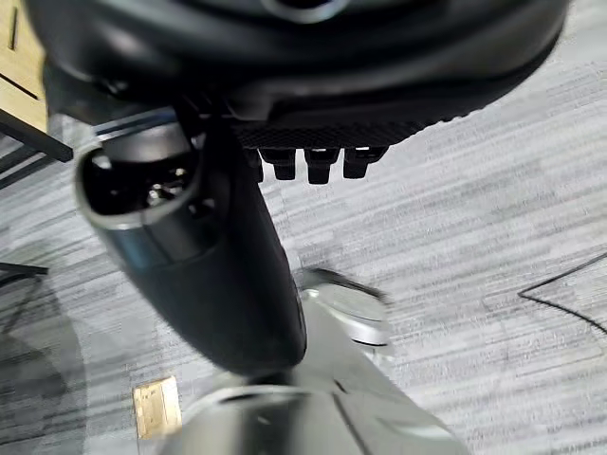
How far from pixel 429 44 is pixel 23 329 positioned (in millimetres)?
1222

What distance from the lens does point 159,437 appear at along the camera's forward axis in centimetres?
65.7

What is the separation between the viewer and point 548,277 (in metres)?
0.55

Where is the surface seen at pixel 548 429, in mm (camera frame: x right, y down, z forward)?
(441, 346, 503)

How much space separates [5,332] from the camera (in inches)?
34.33

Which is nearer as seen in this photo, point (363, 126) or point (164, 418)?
point (363, 126)

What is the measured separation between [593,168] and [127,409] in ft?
3.83

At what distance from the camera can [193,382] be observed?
2.219 feet

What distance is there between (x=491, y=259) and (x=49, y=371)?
1158 mm

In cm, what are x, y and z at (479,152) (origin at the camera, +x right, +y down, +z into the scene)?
(39.0, -18.8, 63.1)

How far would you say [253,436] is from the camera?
0.07 m

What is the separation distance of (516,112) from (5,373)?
1.54 m

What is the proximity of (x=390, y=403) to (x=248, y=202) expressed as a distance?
0.319 feet

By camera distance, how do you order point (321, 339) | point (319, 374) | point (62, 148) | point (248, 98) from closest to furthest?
point (248, 98)
point (319, 374)
point (321, 339)
point (62, 148)

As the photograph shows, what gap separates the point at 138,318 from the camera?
2.474 ft

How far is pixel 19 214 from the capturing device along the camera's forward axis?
0.99 metres

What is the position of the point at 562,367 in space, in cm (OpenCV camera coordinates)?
(47.9, 23.9, 51.9)

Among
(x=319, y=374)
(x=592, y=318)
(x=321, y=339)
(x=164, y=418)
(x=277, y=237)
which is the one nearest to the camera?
(x=277, y=237)

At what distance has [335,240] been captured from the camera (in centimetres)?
66.8

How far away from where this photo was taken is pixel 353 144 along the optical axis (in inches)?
3.01

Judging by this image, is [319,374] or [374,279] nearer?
[319,374]

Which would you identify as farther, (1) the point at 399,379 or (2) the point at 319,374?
(1) the point at 399,379

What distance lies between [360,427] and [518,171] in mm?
707
